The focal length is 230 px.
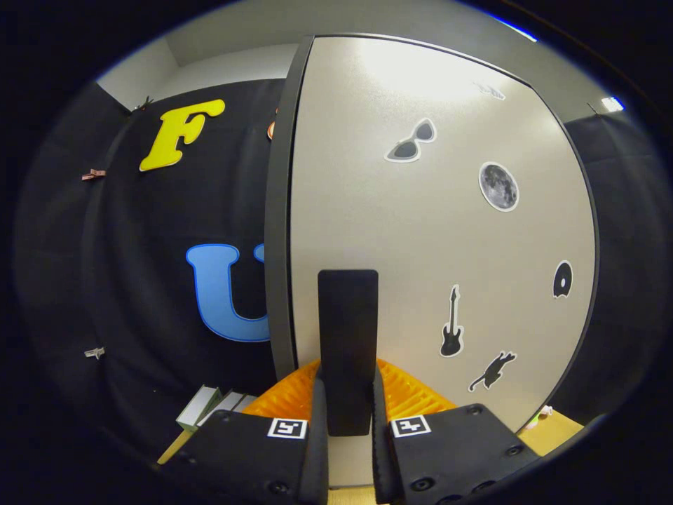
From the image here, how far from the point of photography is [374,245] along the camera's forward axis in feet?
0.504

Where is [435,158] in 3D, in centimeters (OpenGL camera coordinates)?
(7.6, 8.5, -15.5)

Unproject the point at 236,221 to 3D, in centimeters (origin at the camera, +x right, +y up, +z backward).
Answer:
(-27.1, 9.6, -57.9)

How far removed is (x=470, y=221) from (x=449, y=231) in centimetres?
2.3

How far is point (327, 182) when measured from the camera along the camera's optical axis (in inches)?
6.09

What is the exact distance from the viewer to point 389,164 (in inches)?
6.10

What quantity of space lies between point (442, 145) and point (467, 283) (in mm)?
129

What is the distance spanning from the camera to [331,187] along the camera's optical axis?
0.155 metres

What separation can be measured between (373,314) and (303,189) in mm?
105

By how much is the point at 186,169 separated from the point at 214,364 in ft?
2.247

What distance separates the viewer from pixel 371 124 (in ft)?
0.508

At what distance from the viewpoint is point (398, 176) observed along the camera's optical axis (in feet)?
0.508

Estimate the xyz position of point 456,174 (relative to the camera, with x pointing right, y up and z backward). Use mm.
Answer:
(94, 72, -155)

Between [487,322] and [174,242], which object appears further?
[174,242]

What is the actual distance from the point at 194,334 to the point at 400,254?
657 millimetres

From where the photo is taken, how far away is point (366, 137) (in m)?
0.155

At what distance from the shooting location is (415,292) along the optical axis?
15.3 cm

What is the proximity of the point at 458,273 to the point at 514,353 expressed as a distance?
12.4 cm

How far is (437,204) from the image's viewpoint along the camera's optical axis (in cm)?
15.5

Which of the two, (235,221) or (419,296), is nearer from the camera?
(419,296)

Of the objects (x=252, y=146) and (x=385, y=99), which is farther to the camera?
(x=252, y=146)
